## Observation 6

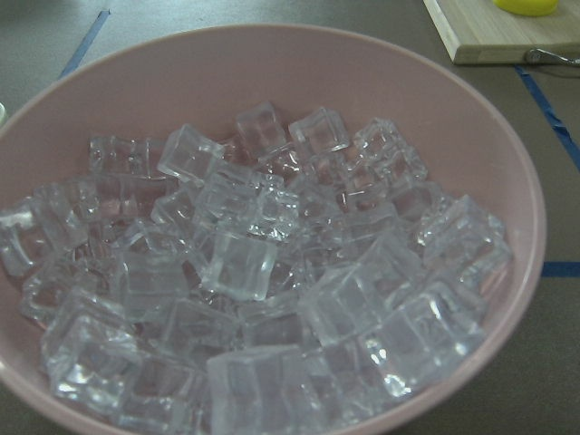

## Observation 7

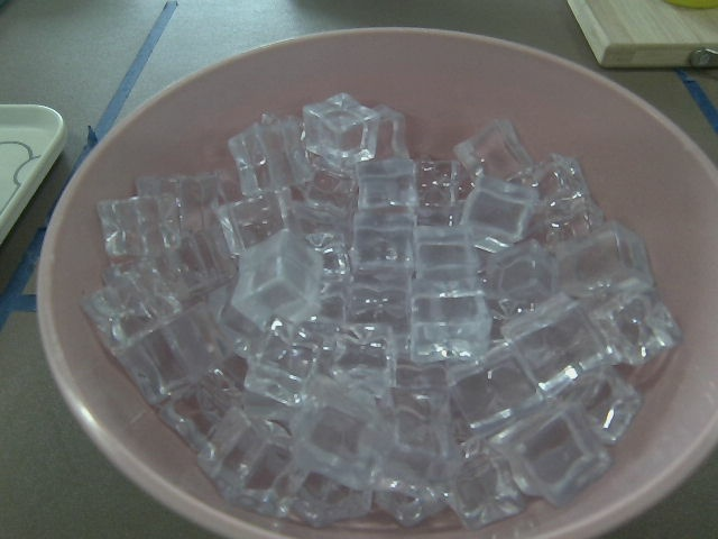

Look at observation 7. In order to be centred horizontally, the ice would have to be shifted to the left.
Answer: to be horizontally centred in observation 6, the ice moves right.
